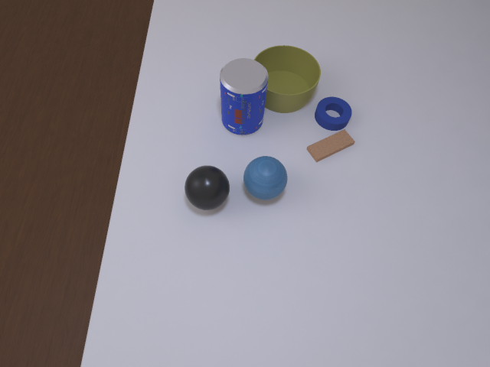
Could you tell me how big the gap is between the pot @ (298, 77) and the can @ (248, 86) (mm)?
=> 6 millimeters.
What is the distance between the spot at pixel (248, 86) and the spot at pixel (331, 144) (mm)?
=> 179 millimeters.
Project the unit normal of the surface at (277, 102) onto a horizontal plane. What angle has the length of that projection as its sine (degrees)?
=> 85 deg.
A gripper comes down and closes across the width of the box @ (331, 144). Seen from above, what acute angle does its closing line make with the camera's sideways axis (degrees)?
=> 58 deg.
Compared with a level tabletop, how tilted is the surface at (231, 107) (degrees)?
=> 90 deg.
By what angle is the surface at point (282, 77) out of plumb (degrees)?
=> 90 deg.
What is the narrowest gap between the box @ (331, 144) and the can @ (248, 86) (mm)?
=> 89 millimeters.
